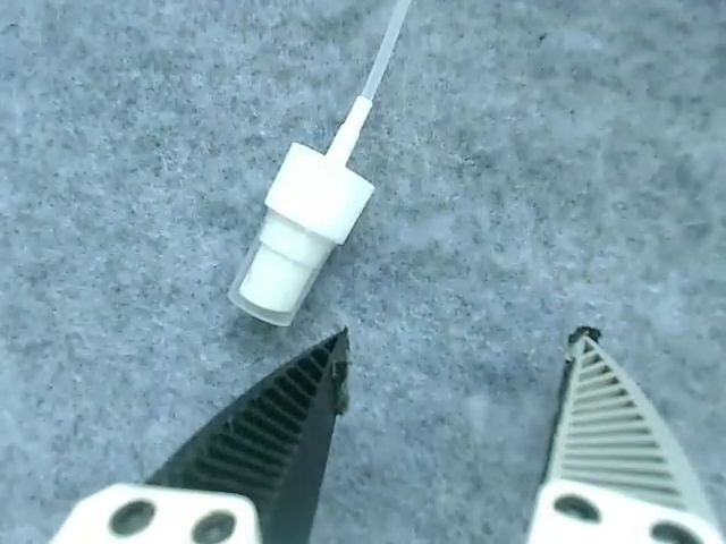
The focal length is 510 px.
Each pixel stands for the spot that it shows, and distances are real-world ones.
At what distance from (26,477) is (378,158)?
5.32 inches

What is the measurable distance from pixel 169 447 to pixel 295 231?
0.238ft

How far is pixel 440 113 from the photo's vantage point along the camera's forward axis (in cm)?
13.3

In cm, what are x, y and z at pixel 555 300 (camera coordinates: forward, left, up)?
(12.7, -4.8, -0.7)

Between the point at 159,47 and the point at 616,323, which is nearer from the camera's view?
the point at 616,323

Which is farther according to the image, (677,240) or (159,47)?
(159,47)

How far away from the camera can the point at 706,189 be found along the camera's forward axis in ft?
0.403

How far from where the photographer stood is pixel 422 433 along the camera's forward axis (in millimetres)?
130

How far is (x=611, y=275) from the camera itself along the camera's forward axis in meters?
0.125

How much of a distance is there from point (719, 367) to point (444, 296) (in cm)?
6.6

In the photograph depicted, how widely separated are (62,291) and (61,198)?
0.027 m

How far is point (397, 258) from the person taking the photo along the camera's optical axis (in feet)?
0.437

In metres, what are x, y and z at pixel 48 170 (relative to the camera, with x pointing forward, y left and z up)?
(0.150, 0.092, 0.030)

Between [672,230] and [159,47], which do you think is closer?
[672,230]

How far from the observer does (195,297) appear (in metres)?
0.141

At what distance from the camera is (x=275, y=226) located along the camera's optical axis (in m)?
0.119

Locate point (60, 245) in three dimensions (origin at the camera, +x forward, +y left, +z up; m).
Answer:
(0.149, 0.087, 0.008)

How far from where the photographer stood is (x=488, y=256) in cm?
13.0

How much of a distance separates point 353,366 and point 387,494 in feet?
0.109

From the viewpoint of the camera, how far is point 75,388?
0.146 metres

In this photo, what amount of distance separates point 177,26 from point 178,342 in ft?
0.294
